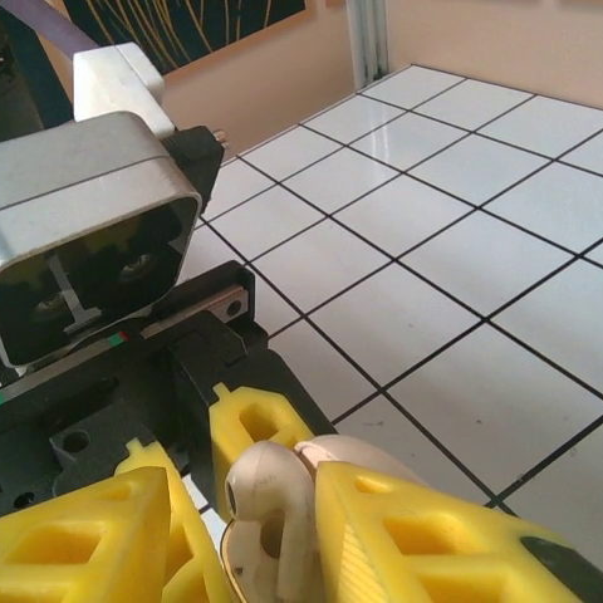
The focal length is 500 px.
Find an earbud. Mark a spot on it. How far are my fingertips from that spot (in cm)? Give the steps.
Where the fingertips would meet: at (240, 489), depth ~ 9.3 cm
Earbud: at (270, 480), depth ~ 9.8 cm
Forward = object depth - fingertip depth = 9.8 - 9.3 = 0.5 cm
Right of the fingertips ~ 0.6 cm
Down from the fingertips ~ 0.0 cm
Straight-line distance = sqrt(forward**2 + right**2 + down**2) = sqrt(0.5**2 + 0.6**2 + 0.0**2) = 0.8 cm
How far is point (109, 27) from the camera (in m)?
0.587
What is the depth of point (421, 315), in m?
0.394
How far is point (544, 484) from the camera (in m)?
0.285
